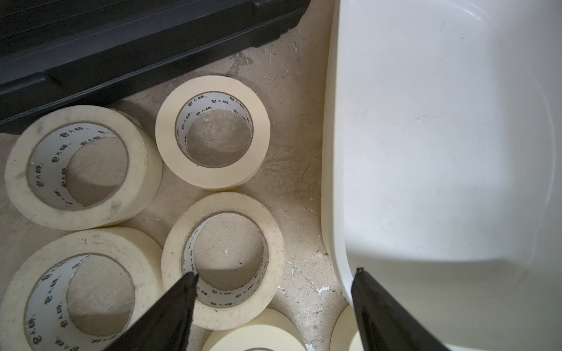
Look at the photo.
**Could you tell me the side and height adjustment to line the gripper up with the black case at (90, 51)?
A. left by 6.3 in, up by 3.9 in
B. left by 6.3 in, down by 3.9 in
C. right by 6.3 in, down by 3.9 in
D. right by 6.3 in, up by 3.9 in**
A

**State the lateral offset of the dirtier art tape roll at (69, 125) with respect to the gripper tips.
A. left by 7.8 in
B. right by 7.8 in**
A

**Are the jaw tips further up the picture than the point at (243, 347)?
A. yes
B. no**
A

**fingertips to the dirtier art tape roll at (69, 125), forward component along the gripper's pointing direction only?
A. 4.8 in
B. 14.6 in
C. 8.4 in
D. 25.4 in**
A

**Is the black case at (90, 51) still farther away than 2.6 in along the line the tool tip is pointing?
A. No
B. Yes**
B

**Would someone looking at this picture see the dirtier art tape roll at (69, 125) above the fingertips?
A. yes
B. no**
A

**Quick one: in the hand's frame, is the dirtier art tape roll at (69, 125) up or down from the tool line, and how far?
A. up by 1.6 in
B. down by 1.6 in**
A

